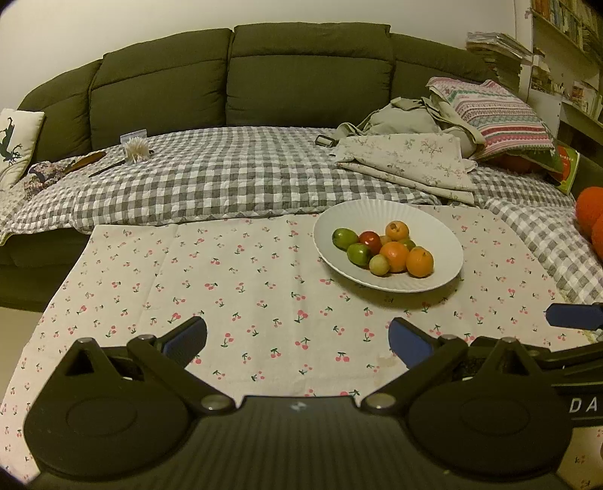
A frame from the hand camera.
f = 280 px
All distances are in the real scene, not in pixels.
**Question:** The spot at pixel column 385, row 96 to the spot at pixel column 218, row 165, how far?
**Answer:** 676 millimetres

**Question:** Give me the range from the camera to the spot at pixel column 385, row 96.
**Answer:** The camera is 832 millimetres from the spot at pixel column 385, row 96.

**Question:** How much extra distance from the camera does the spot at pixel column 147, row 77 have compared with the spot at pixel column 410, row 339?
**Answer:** The spot at pixel column 147, row 77 sits 668 millimetres further back.

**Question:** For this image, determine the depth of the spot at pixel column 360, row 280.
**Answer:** 315 millimetres or so.

